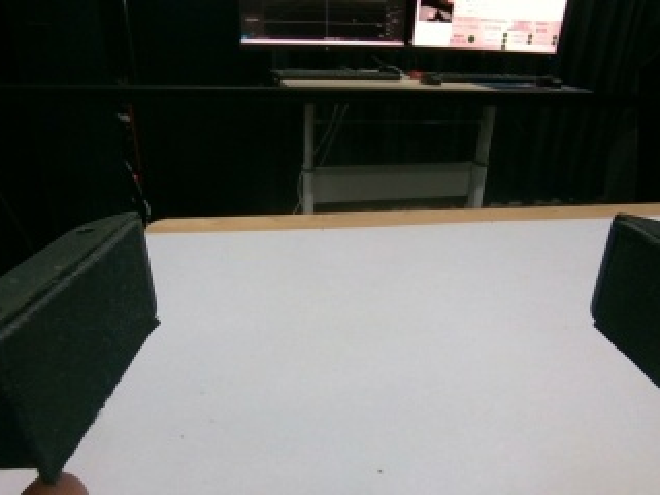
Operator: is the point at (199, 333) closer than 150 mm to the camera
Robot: no
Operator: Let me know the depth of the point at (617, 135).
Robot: 264.5 cm
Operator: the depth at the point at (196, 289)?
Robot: 37.3 cm
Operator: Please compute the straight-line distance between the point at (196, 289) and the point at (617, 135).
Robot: 301.4 cm
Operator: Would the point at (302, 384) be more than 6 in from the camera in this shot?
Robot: yes
